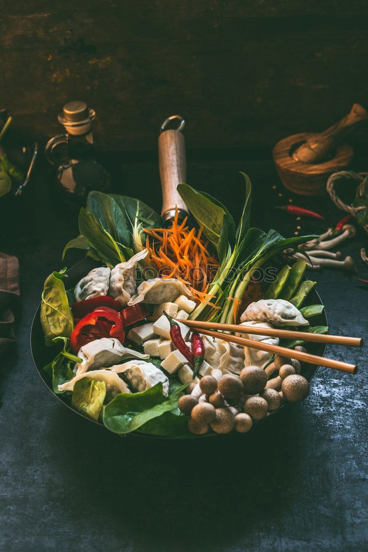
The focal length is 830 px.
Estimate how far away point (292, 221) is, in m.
1.149
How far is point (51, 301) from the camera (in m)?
0.892
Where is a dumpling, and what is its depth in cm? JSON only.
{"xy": [104, 354], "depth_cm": 83.3}
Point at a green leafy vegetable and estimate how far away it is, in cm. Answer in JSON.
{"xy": [138, 409], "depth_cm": 79.9}
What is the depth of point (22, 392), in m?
0.951
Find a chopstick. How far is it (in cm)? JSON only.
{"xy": [276, 333], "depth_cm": 82.7}
